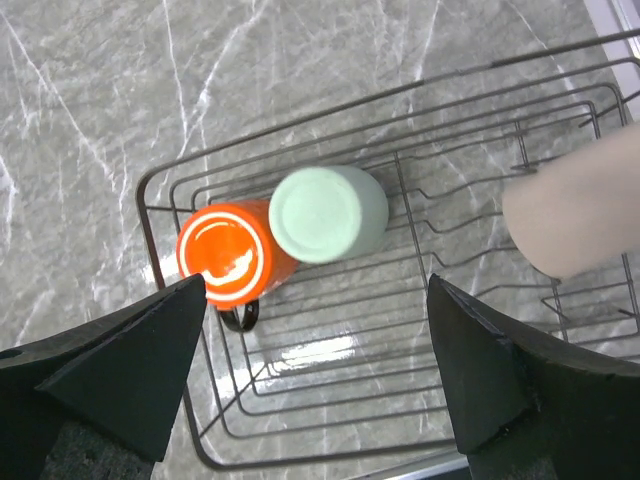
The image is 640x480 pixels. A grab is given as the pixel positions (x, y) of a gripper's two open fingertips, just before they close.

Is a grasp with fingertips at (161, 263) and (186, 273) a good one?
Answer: Yes

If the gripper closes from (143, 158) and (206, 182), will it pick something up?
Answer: No

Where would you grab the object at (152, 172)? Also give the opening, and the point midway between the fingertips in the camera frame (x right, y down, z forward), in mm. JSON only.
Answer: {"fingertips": [[138, 230], [200, 250]], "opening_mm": 61, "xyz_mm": [-138, 2, 338]}

